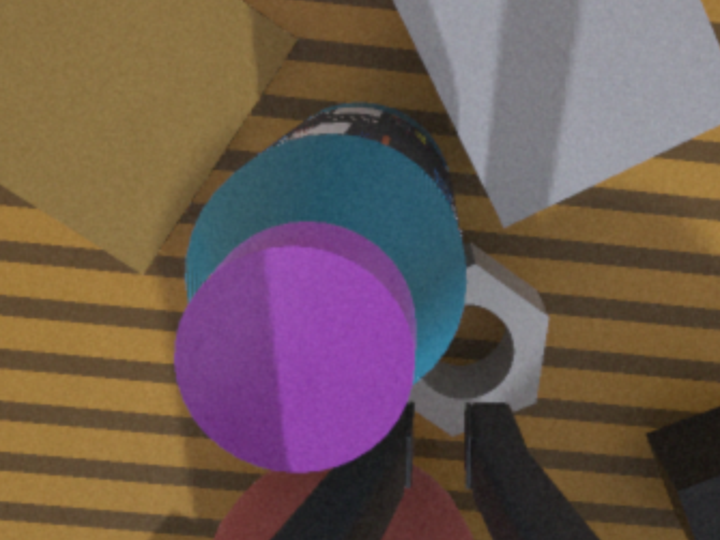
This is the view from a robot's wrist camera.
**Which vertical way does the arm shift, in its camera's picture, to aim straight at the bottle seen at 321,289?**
up

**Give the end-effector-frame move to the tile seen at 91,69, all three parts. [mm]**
86 millimetres left / 71 millimetres up / 45 millimetres forward

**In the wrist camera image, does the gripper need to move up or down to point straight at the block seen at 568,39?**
up

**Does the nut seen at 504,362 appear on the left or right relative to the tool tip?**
right

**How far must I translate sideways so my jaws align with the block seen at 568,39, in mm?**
23 millimetres right

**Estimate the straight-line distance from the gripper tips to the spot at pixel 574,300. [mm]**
approx. 64 millimetres

